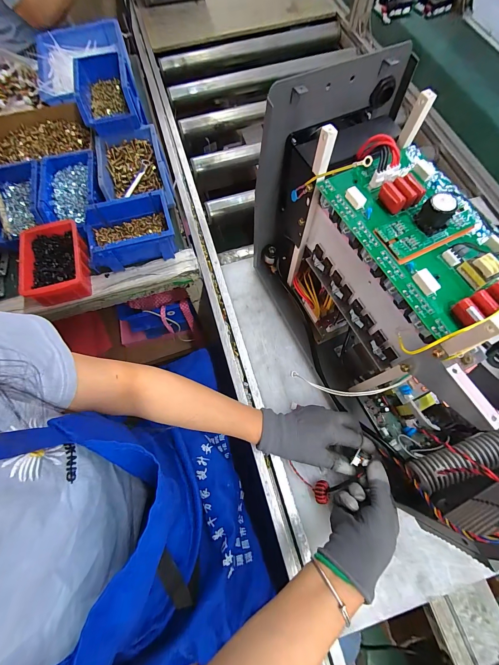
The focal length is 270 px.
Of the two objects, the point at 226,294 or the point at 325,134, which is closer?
the point at 325,134

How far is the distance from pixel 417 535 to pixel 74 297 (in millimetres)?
664

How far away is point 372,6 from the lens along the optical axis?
2.653 ft

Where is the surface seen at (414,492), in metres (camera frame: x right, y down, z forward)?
(0.234, 0.227, 0.389)

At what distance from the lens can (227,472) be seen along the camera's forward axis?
499 mm

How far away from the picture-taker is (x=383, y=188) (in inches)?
10.82

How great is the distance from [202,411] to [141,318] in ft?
1.316

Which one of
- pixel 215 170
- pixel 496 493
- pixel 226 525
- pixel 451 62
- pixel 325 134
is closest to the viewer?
pixel 325 134

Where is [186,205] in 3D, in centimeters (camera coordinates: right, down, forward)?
(-14.1, -28.2, 61.2)

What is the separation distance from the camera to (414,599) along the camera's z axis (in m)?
0.363

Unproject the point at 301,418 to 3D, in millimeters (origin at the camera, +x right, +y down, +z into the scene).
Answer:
(73, 121, 385)

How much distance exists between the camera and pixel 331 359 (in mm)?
483

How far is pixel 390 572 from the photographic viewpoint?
0.377 metres

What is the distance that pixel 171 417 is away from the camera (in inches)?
14.93

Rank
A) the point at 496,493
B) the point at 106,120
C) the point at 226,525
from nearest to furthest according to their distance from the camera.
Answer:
the point at 496,493, the point at 226,525, the point at 106,120

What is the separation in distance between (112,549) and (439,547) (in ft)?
1.386

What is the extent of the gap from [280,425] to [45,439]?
271 millimetres

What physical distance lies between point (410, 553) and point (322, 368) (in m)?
0.282

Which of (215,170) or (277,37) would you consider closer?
(215,170)

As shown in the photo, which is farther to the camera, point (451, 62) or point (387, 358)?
point (451, 62)

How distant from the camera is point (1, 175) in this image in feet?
1.786

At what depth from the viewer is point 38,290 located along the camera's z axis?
45.2cm

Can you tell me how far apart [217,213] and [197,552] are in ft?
2.183
